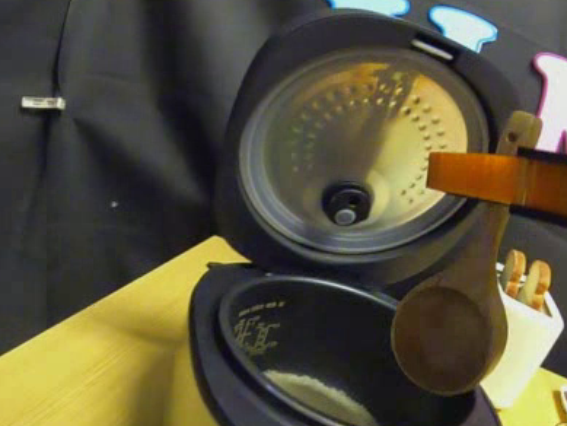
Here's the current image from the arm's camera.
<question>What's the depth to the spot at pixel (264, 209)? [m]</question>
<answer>0.381 meters</answer>
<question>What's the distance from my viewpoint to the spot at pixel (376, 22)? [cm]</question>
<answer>28.7 centimeters</answer>
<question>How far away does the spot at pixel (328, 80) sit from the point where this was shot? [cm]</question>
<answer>32.5 centimeters</answer>
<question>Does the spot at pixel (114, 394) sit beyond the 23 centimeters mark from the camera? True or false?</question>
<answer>true</answer>
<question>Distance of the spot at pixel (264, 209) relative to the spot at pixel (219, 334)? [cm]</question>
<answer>13.7 centimeters</answer>
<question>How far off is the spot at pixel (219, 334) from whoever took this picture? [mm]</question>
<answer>281 millimeters</answer>
